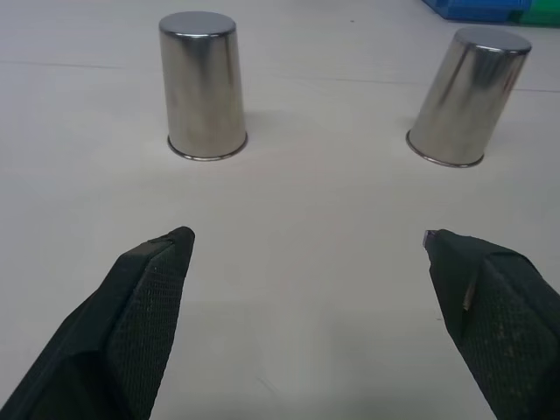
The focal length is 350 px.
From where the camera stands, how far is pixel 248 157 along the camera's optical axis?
256 mm

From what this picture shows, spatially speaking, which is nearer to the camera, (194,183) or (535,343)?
(535,343)

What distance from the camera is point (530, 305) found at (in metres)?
0.061

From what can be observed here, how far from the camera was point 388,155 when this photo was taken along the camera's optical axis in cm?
26.9

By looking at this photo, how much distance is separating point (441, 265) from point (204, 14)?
0.212 m

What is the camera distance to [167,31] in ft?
0.668

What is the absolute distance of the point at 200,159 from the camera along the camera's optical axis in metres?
0.252

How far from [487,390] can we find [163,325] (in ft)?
0.235

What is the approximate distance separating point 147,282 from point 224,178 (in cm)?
17.2

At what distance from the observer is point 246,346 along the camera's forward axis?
0.465ft

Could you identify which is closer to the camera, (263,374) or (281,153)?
(263,374)

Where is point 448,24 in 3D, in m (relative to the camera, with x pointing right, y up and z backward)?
(0.261, 0.293, -0.538)

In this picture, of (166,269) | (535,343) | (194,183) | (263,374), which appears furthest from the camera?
(194,183)

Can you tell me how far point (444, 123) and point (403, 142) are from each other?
0.119 ft

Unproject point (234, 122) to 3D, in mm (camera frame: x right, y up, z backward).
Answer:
(-33, 63, -247)

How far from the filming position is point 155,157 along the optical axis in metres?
0.251

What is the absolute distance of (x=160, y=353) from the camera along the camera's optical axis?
7.7 cm

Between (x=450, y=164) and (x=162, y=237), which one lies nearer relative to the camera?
(x=162, y=237)

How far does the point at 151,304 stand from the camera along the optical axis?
7.3 centimetres

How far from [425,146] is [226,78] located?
0.160 meters

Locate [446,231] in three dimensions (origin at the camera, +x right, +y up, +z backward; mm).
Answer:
(45, -6, -95)

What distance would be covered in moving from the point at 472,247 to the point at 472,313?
1.5 centimetres

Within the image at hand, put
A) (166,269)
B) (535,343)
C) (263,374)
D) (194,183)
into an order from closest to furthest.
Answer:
(535,343)
(166,269)
(263,374)
(194,183)
